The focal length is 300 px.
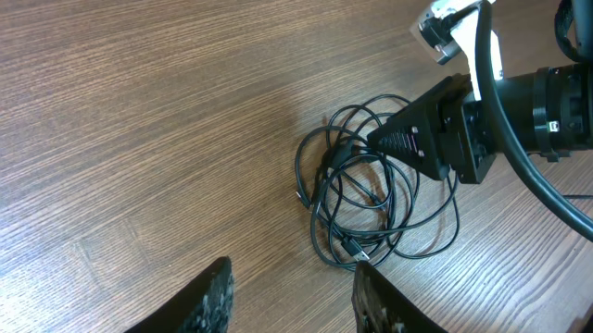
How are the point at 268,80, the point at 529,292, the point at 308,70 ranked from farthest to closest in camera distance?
the point at 529,292 > the point at 308,70 > the point at 268,80

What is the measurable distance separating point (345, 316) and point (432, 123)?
0.21m

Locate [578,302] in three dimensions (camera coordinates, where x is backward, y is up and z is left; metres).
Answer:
(-0.455, -0.206, -0.430)

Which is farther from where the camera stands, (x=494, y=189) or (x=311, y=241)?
(x=494, y=189)

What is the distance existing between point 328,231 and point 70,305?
0.21 m

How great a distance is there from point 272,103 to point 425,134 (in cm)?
15.3

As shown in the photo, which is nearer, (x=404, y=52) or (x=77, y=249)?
(x=77, y=249)

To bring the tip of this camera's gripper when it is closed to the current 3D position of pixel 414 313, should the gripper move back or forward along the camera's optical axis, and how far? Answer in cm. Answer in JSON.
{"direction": "back", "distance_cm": 3.4}

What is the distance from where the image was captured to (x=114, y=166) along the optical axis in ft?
0.81

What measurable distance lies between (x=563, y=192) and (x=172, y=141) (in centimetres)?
59.2

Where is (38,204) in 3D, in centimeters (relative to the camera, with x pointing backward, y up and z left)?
(-22.3, -2.8, 19.4)

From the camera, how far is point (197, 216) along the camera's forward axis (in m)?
0.27

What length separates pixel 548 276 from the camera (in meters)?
0.44

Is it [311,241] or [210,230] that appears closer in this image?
[210,230]

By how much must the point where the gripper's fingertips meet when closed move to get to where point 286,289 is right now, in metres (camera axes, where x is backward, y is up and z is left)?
(-0.190, -0.082, 0.009)

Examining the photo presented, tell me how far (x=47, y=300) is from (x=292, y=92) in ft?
0.89

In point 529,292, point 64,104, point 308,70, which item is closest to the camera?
point 64,104

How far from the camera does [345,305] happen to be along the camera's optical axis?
30.6cm

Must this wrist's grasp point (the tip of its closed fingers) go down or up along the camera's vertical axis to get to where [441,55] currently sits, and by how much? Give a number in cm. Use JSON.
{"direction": "up", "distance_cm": 11.5}

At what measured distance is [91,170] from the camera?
0.785ft

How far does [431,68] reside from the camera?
41.3 cm

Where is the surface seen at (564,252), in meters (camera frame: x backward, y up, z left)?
(-0.461, -0.133, -0.416)

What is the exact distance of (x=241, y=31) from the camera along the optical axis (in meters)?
0.31

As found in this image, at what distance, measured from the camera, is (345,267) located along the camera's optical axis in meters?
0.30

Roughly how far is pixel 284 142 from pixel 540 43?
1.781ft

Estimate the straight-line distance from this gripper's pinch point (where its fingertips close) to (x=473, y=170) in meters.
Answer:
0.17

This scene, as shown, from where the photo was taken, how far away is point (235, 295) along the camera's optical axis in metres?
0.27
